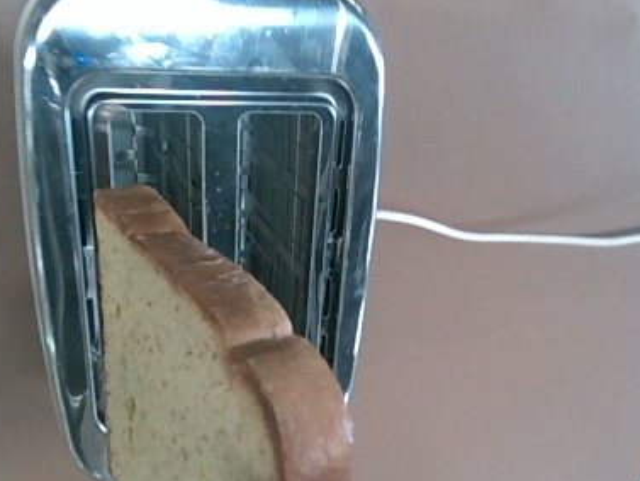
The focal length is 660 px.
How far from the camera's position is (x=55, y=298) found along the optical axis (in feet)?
0.906

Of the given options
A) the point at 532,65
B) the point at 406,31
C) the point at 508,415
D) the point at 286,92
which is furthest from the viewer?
the point at 508,415

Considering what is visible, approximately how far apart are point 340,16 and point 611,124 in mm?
393

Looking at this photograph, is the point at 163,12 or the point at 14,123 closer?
the point at 163,12

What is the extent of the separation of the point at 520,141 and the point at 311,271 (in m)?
0.298

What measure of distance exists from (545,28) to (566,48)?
28 mm

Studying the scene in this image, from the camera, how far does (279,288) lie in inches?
14.71

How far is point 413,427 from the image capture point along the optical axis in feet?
2.049

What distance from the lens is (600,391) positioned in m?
0.706

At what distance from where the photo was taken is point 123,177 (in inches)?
11.10

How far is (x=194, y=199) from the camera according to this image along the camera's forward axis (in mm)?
291

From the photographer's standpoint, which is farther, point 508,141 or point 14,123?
point 508,141

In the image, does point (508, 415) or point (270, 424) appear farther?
point (508, 415)

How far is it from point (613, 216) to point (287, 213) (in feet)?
1.322

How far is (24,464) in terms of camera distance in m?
0.491

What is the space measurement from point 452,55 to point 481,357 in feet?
0.932

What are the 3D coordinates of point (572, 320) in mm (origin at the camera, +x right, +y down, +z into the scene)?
(255, 81, 651)

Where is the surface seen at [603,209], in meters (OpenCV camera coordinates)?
(0.266, -0.028, 0.614)

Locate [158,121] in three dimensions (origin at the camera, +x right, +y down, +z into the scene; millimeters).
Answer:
(-70, -51, 291)

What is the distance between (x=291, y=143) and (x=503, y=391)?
427 mm

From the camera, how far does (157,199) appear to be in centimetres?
20.7

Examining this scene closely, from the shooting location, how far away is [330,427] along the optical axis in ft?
0.457

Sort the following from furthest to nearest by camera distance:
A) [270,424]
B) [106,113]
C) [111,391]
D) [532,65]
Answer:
[532,65], [106,113], [111,391], [270,424]
